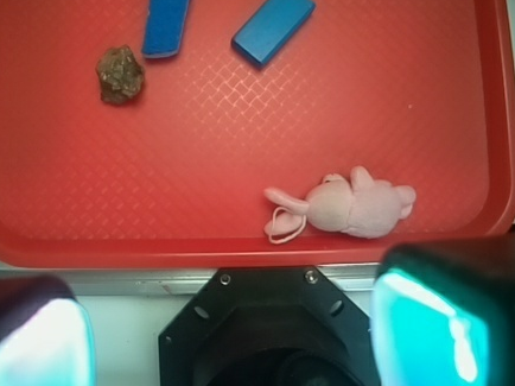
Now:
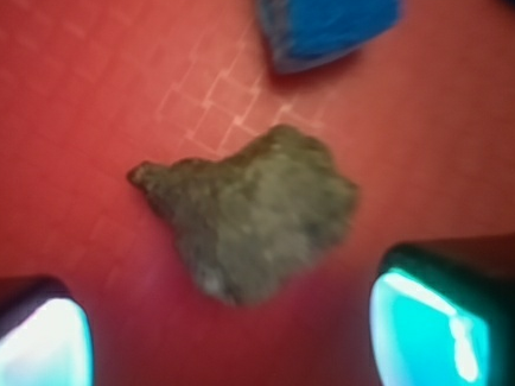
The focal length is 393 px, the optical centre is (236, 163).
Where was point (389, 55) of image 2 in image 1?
[186, 60]
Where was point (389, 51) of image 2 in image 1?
[187, 58]
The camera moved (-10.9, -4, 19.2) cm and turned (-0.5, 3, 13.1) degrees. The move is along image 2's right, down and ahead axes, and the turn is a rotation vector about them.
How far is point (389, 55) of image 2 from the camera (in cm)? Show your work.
Match in image 1: (186, 60)
Lens distortion: small
Without the rotation = (186, 60) rotated by (0.5, -3, -13.1) degrees = (142, 72)
Parallax in x = 142 - 389 = -247 px
Pixels from centre = 142 - 236 = -94 px
Depth = (focal length × move right - pixels from centre × move ahead) / parallax = (393 × (-10.9) - (-94) × 19.2) / (-247) = (-4283.7 - (-1804.8)) / (-247) = -2478.9 / (-247) = 10.0 cm
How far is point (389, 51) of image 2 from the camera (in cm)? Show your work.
Match in image 1: (187, 58)
Lens distortion: small
Without the rotation = (187, 58) rotated by (0.5, -3, -13.1) degrees = (143, 70)
Parallax in x = 143 - 389 = -246 px
Pixels from centre = 143 - 236 = -93 px
Depth = (focal length × move right - pixels from centre × move ahead) / parallax = (393 × (-10.9) - (-93) × 19.2) / (-246) = (-4283.7 - (-1785.6)) / (-246) = -2498.1 / (-246) = 10.2 cm
